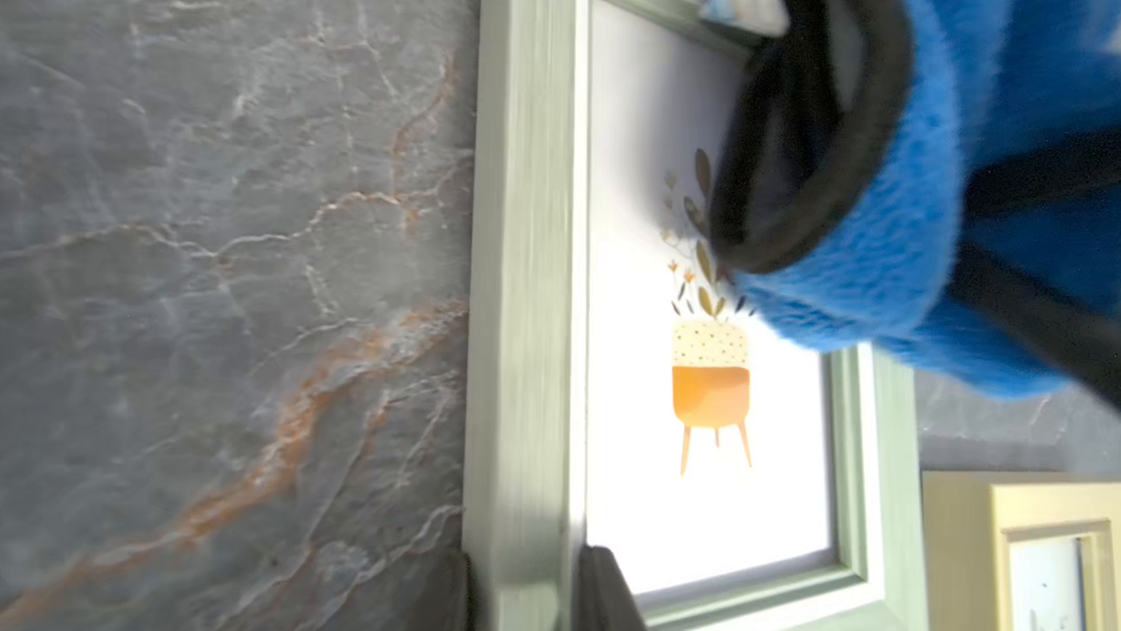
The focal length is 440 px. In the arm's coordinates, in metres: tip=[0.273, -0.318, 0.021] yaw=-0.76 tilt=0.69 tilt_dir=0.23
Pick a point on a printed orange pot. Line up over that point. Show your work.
Printed orange pot: at (712, 401)
Where the gripper would land: (507, 574)
Gap right in the image ≈ 0.067 m
Gap up in the image ≈ 0.032 m
Image right, in the arm's axes = (cos(yaw), sin(yaw)) = (cos(-0.76), sin(-0.76)) = (0.725, -0.689)
Image up, in the arm's axes = (-sin(yaw), cos(yaw)) = (0.689, 0.725)
Move = gap right × image right + gap up × image up = 0.067 × (0.725, -0.689) + 0.032 × (0.689, 0.725) = (0.071, -0.023) m
New position = tip + move = (0.273, -0.318) + (0.071, -0.023) = (0.344, -0.341) m
Distance to move = √(0.071² + (-0.023)²) = 0.075 m
Lined up before moving (within 0.02 m)? 0.075 ≥ 0.02, so no
